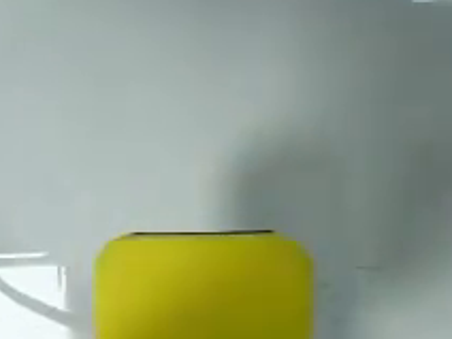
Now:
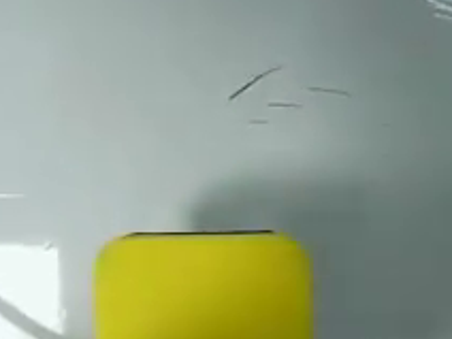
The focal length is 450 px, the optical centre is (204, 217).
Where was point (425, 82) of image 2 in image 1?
[441, 253]
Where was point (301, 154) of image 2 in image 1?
[345, 329]
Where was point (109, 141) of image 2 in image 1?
hidden
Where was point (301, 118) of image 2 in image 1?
[346, 301]
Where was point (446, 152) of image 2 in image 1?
out of view
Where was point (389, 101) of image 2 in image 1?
[412, 275]
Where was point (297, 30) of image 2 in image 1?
[343, 228]
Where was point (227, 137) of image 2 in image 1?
hidden
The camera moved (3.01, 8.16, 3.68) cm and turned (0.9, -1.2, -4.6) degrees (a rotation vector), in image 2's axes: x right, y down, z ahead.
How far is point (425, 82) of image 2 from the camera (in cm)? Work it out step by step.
Same point in image 1: (441, 253)
Lens distortion: too large to triangulate
Estimated depth ≈ 15.4 cm
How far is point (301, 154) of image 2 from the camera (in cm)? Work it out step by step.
Same point in image 1: (345, 329)
Lens distortion: too large to triangulate
Estimated depth ≈ 15.6 cm
